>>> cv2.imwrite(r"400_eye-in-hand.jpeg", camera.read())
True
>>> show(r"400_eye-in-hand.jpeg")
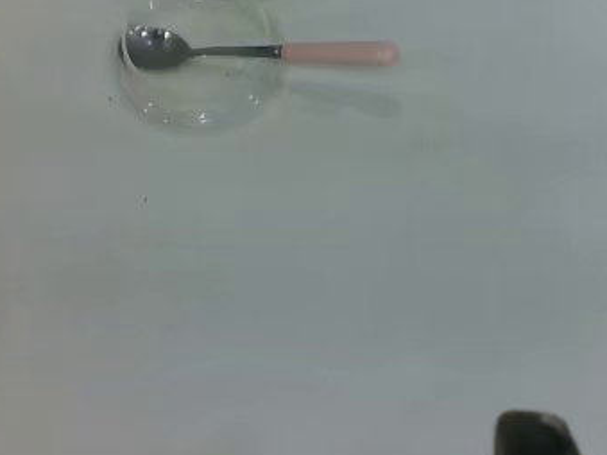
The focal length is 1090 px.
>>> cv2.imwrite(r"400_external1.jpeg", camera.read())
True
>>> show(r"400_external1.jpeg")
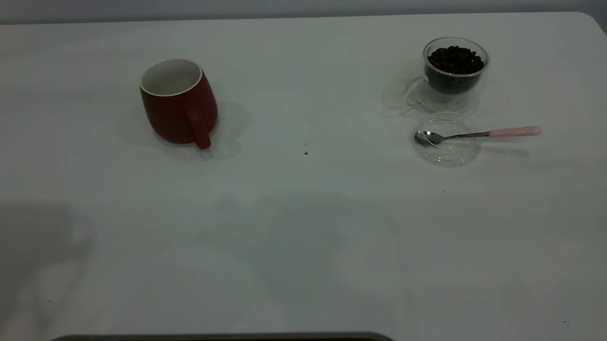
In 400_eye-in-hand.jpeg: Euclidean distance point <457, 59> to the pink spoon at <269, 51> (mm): 97
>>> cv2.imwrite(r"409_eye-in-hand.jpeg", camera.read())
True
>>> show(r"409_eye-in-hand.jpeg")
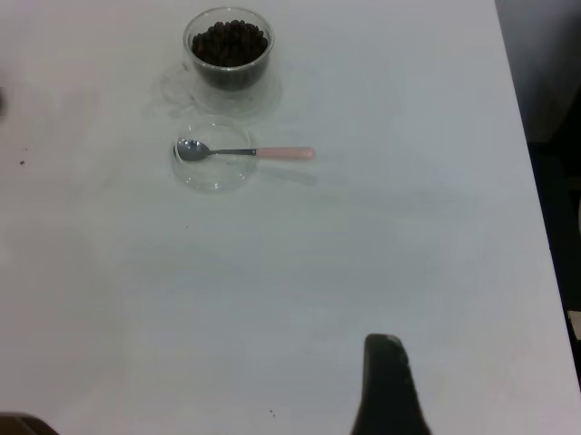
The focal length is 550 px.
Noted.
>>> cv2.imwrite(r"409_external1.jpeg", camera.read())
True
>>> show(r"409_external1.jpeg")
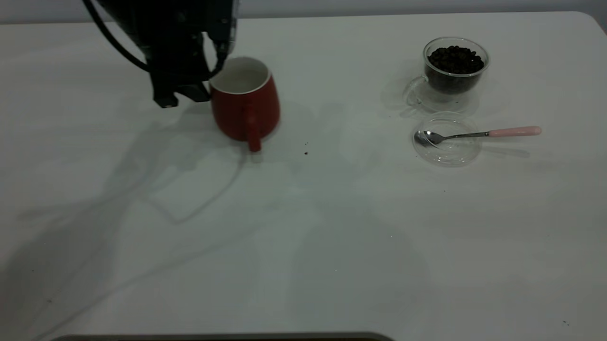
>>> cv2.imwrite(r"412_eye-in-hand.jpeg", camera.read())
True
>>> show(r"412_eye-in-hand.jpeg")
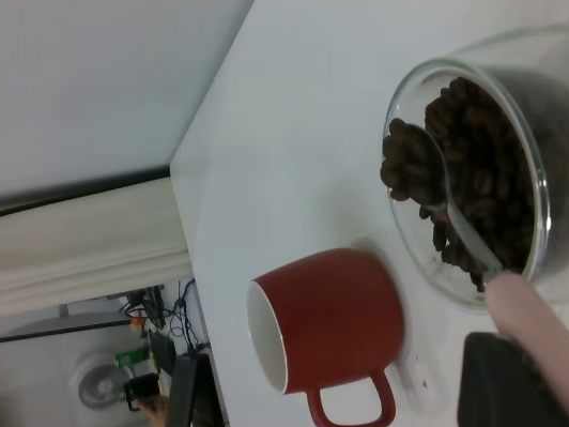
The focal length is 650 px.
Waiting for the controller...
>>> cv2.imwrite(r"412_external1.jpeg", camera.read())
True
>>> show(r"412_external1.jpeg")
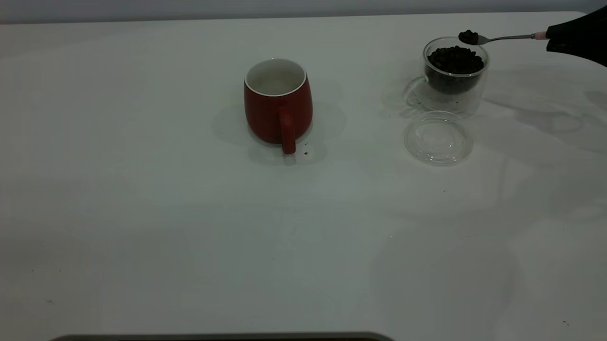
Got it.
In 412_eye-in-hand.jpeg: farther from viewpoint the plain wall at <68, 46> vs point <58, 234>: point <58, 234>
